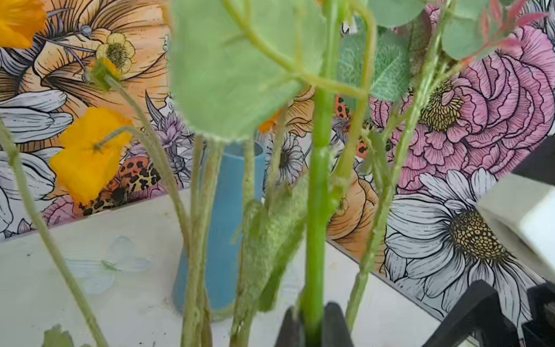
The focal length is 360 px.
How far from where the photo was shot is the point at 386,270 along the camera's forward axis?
75.0 centimetres

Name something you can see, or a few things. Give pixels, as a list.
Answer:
- blue vase (223,236)

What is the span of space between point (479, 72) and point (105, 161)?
558 mm

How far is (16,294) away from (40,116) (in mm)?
218

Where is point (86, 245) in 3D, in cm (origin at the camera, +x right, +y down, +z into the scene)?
(-27.7, 9.4, 58.8)

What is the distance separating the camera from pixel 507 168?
0.564 m

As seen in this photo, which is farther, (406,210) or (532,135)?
(406,210)

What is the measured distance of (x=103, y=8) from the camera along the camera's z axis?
53.5 centimetres

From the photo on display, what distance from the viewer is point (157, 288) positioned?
54.5 cm

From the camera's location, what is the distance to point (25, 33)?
8.97 inches

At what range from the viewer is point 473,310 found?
0.201 m

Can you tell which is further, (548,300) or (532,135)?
(532,135)

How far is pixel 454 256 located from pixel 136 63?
2.078 ft

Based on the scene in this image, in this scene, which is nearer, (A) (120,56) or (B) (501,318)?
(B) (501,318)

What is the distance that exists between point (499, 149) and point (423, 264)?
25.1 centimetres

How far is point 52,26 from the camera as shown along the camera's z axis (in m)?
0.503

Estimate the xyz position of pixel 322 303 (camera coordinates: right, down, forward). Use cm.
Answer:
(1.1, 2.8, 9.0)

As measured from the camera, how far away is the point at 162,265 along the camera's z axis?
0.584 metres
